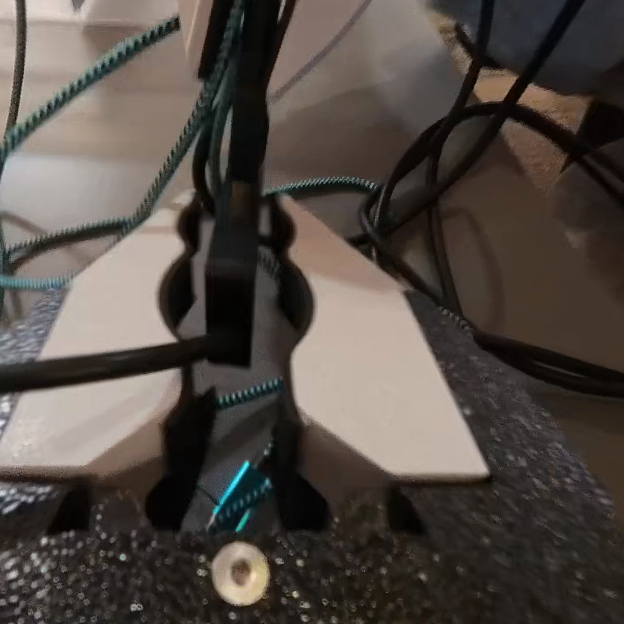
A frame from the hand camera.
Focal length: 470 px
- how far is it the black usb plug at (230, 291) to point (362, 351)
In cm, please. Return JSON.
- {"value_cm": 2.8}
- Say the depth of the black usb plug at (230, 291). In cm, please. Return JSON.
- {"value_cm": 9.3}
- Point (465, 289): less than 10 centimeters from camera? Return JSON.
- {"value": false}
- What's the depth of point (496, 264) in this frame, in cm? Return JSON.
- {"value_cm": 21.0}
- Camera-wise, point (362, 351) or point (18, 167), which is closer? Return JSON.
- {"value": "point (362, 351)"}
